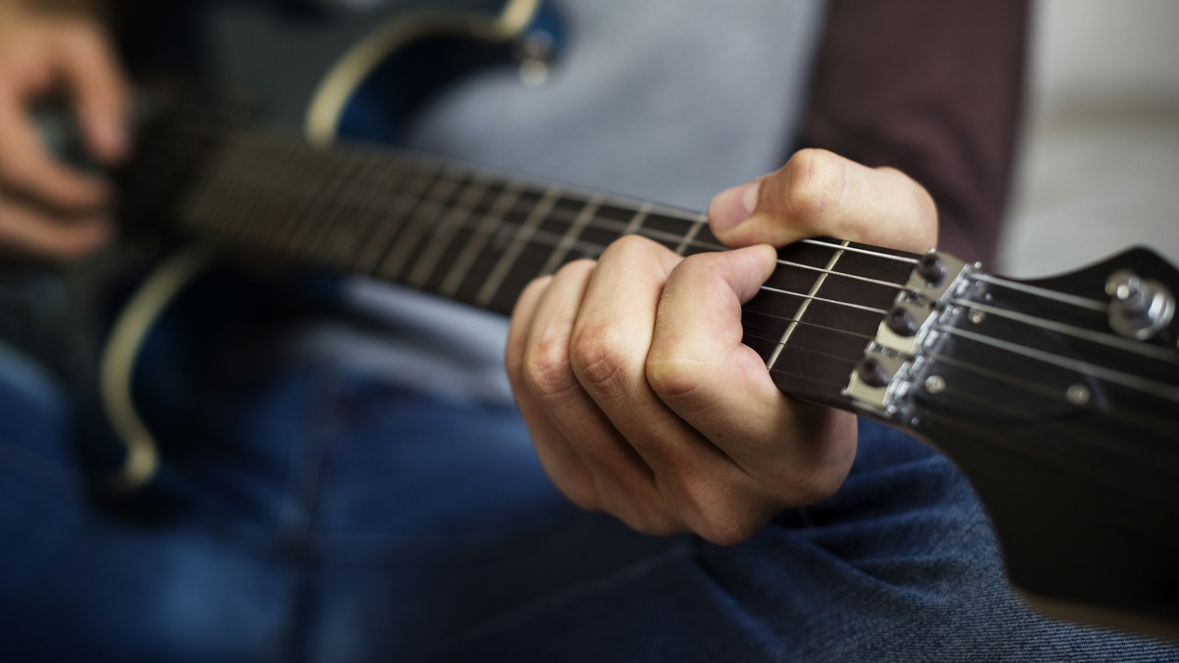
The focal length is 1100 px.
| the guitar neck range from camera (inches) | 14.5 |
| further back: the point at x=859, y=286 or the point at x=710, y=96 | point at x=710, y=96 |
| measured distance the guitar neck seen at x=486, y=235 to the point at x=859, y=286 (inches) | 5.4 |
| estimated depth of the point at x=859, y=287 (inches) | 10.5 |
